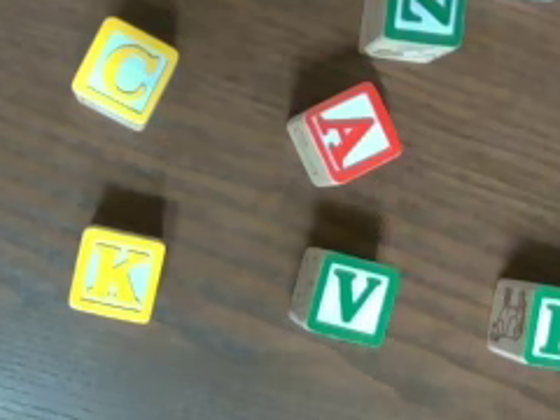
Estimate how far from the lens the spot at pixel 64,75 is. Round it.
29 centimeters
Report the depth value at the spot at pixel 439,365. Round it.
32 centimeters
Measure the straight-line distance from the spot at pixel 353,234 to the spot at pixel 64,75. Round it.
13 centimeters
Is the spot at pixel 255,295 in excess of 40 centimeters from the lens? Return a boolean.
false
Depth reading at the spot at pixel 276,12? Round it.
31 centimeters
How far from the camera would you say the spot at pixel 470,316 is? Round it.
33 centimeters
